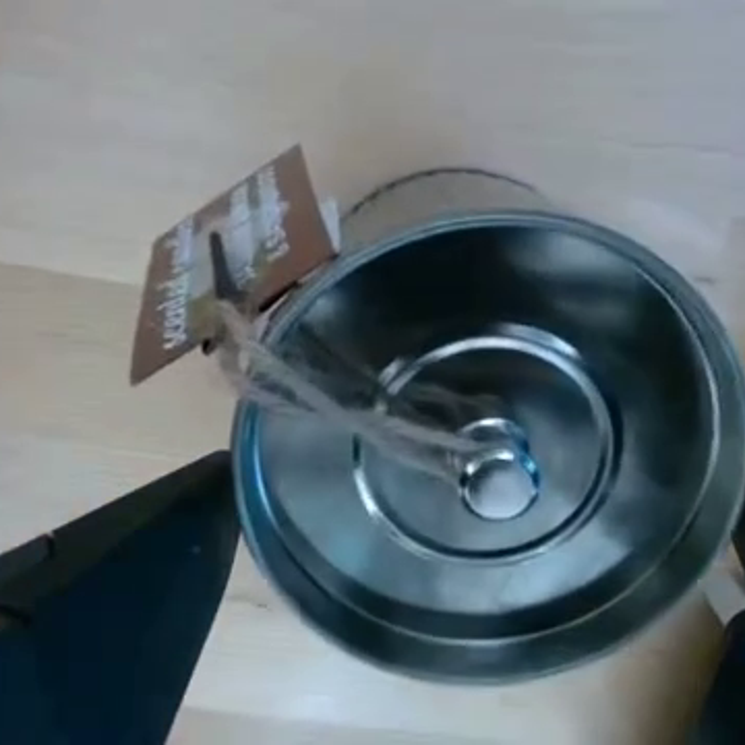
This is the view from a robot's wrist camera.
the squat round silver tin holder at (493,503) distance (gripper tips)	1.5 centimeters
